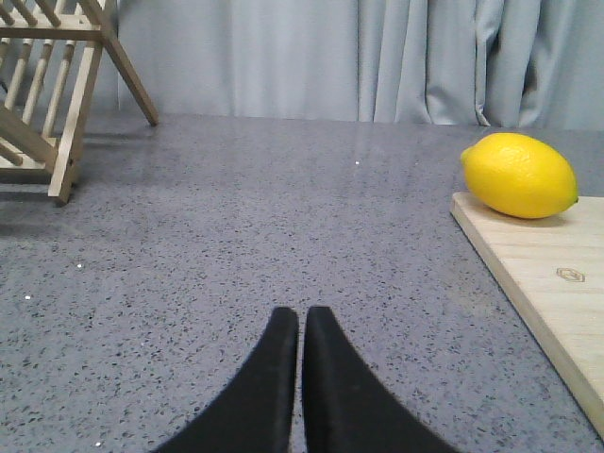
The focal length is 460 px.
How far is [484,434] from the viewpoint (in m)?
0.21

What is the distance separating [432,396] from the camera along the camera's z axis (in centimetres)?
23.3

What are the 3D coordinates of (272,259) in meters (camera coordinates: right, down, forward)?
(-0.023, 0.039, 0.349)

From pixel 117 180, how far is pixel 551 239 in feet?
1.31

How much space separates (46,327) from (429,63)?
62.3 cm

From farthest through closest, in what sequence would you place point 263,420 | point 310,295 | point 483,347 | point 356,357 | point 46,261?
point 46,261, point 310,295, point 483,347, point 356,357, point 263,420

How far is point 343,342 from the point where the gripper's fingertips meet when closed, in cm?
2.3

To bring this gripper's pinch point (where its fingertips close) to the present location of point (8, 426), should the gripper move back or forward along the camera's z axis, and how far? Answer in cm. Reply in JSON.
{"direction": "forward", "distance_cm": 9.4}

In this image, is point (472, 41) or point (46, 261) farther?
point (472, 41)

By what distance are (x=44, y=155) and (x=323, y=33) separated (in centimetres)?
43.2

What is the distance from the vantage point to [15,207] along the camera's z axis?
1.355 feet

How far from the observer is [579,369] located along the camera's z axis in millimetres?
230

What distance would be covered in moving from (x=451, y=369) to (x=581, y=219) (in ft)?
0.71

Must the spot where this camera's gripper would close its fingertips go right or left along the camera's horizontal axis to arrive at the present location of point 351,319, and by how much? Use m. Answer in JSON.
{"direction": "right", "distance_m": 0.030}

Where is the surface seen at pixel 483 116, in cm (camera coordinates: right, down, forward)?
(28.3, -14.2, 73.1)

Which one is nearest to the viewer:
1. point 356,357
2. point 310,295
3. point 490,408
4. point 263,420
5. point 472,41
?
point 263,420

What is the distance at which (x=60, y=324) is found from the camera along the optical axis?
274 millimetres

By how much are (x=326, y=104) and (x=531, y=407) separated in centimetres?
57.0

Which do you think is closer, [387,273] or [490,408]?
[490,408]

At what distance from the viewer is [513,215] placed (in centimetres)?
37.7

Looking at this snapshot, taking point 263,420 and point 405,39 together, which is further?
point 405,39

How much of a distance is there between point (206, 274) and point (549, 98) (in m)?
0.63

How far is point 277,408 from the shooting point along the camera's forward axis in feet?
0.24

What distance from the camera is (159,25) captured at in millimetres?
675

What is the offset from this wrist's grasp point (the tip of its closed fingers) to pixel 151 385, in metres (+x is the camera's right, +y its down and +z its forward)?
(-0.075, 0.056, 0.119)

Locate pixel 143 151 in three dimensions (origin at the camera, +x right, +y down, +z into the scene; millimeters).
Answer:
(-192, -68, 564)

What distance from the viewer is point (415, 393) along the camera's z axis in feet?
0.77
